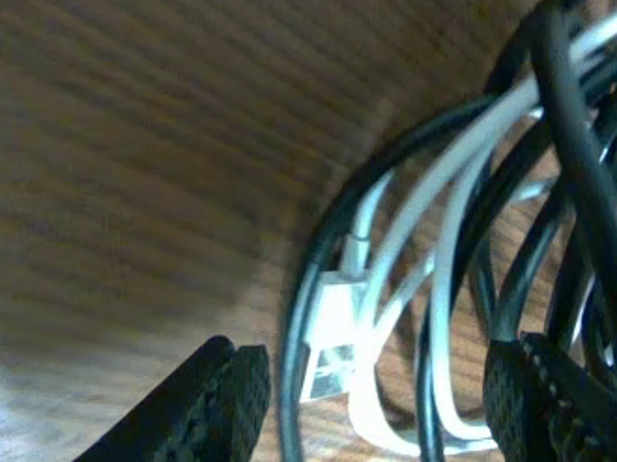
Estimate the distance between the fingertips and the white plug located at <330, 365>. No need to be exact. 1 inch
